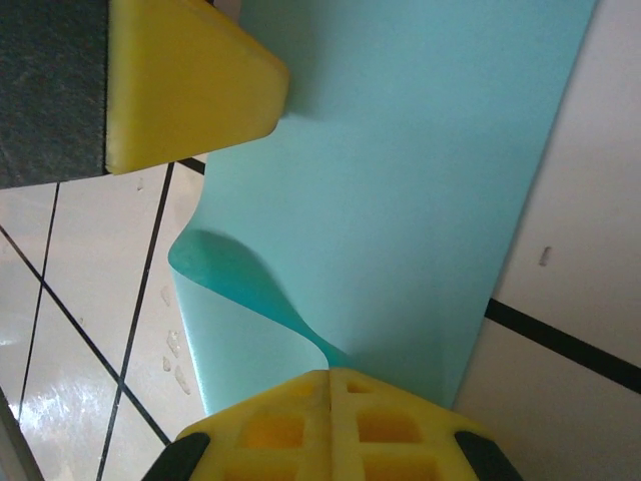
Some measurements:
(1) What's the depth of the thin curled turquoise sheet at (401, 180) in this frame? Use inches. Roughly is fine.
Solution: 4 in.
(2) Is the spot at (567, 415) more than 2 in from where the picture was taken? Yes or no?
Solution: Yes.
(3) Would the spot at (451, 216) be more than 6 in from the camera in this shot? Yes or no?
Solution: No.
(4) What depth would a depth sensor at the camera report for the spot at (55, 236)? Use inches. Roughly is fine.
Solution: 8 in.
(5) Depth to the spot at (303, 431), please. Use inches. Roughly is fine.
Solution: 3 in.
(6) At what distance from the camera does the spot at (368, 258) appear? Use inches. Roughly is fine.
Solution: 4 in.
(7) What's the straight distance from the thin curled turquoise sheet at (401, 180) over to the spot at (567, 415)? Use inches. Roughly is fine.
Solution: 2 in.
